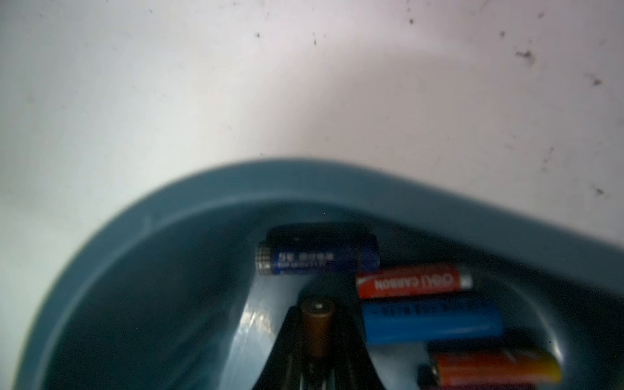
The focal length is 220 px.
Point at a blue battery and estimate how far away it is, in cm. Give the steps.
Location: (453, 317)
Edge pixels: (364, 323), (500, 315)
Size in pixels = sqrt((500 - 364)**2 + (323 - 315)**2) = 136 px
True size ~ 4.8 cm
Depth = focal length * true size / size in pixels = 220 * 4.8 / 136 = 7.8 cm
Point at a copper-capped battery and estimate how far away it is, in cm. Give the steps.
Location: (317, 307)
Edge pixels: (303, 327), (332, 327)
Size in pixels = 332 - 303 = 29 px
True size ~ 1.1 cm
Depth = focal length * true size / size in pixels = 220 * 1.1 / 29 = 8.3 cm
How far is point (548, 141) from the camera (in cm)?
8.2
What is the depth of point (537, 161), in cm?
8.2
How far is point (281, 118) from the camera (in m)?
0.090
